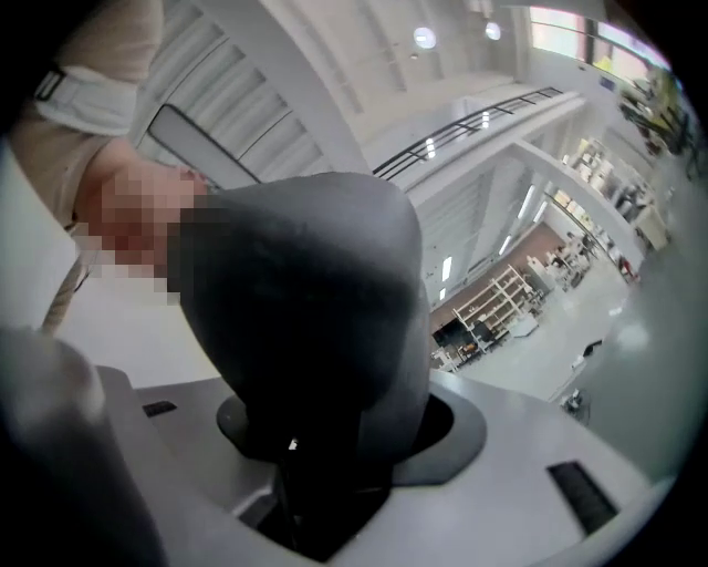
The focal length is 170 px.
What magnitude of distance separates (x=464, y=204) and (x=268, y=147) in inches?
118.73

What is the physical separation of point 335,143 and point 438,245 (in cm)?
286.3

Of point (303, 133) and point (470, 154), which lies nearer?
point (303, 133)

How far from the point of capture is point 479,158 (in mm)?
1611

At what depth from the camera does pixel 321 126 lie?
933mm

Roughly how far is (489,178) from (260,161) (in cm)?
334.2

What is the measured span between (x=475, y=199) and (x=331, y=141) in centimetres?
286.1

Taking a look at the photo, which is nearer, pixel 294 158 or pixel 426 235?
pixel 294 158

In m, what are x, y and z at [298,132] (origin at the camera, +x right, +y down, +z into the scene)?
(-0.429, -1.128, 0.989)

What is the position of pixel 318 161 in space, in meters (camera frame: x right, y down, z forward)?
(-0.312, -1.019, 1.234)

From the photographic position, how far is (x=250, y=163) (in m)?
1.008

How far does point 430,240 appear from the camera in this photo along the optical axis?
2945 millimetres

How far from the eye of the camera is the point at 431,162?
1.794 metres

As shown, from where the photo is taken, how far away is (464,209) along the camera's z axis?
262.2cm

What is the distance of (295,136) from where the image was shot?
1008 millimetres

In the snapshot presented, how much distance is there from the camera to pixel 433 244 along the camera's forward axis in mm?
3065

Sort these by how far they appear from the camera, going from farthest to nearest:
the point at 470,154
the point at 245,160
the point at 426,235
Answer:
the point at 426,235
the point at 470,154
the point at 245,160

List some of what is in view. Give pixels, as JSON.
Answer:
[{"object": "nozzle", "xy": [300, 322]}]
